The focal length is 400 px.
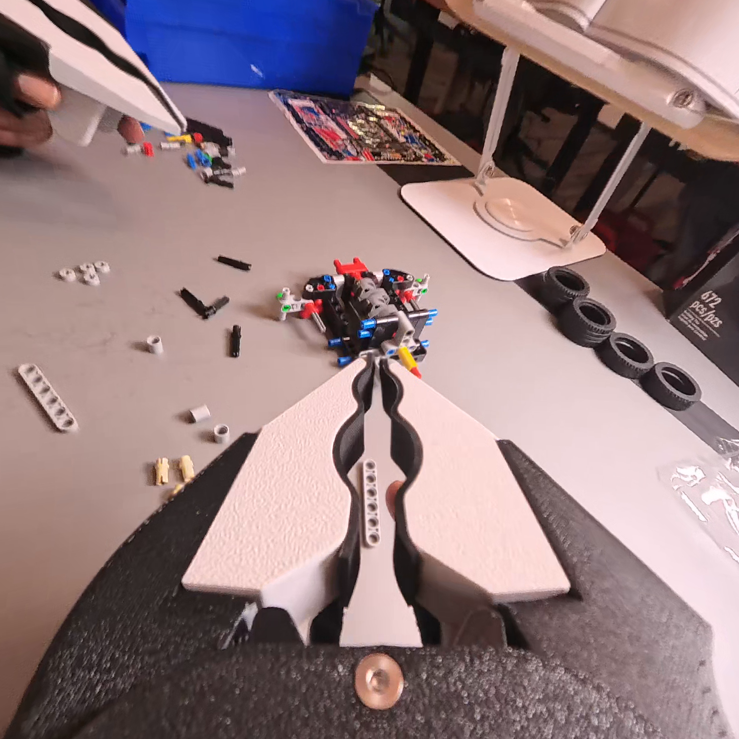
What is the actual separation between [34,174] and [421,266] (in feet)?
0.997

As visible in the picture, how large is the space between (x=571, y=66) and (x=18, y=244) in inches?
16.51

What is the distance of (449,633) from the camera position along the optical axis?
71mm

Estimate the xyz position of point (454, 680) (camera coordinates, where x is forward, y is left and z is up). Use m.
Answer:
(0.046, -0.010, -0.038)

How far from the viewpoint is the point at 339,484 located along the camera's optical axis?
0.081 m

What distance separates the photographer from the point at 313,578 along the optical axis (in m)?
0.065

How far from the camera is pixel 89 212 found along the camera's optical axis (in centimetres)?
30.8

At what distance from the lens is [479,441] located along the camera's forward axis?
0.304 feet

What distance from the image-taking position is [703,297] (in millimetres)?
388

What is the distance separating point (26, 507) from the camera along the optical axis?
0.565 feet

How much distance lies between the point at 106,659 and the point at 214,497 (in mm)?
30

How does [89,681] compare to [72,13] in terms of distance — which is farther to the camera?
[72,13]

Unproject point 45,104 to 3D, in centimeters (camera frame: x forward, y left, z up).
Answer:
(25.2, 18.6, 15.0)

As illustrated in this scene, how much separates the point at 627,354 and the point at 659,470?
11.9cm

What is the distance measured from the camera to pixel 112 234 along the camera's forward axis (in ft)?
0.980

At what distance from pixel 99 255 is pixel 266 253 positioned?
11.0 cm

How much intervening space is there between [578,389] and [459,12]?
35.9 centimetres

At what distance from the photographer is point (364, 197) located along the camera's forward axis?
429 millimetres

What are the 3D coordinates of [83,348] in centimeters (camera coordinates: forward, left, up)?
(23.1, 15.8, 1.0)
